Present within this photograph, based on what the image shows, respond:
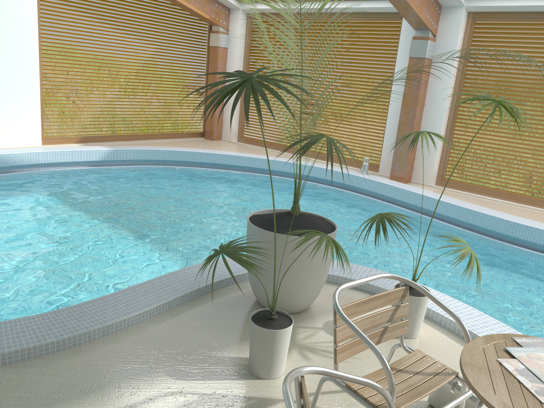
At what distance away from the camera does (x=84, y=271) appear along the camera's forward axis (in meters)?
4.37

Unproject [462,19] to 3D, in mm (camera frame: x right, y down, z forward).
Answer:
(3171, -3056, 7822)

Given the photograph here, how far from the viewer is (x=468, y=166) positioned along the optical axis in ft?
49.9

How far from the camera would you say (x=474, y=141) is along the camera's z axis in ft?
27.6

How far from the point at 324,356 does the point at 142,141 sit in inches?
327

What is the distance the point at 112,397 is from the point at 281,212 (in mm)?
1845

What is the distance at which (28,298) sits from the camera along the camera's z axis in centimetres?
380

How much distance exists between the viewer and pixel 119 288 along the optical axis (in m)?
4.12

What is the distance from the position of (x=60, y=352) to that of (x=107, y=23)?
8.42m

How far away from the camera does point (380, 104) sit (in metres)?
9.43

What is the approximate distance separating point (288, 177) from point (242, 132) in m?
2.73

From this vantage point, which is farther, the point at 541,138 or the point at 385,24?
the point at 385,24

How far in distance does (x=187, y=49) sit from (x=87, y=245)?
750 centimetres

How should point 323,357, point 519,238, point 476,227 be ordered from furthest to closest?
point 476,227 > point 519,238 > point 323,357

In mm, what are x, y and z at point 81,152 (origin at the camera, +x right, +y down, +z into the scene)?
(-3378, -916, 8334)

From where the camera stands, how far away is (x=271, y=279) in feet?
10.7

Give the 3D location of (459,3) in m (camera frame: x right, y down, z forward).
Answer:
(3.07, -3.27, 7.71)

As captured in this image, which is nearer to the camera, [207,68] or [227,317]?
[227,317]

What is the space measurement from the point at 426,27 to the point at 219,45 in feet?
16.2

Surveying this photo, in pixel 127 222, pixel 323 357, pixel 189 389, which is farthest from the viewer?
pixel 127 222

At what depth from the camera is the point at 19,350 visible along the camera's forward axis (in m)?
2.59

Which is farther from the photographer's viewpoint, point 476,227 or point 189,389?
point 476,227

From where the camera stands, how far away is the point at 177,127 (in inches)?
644
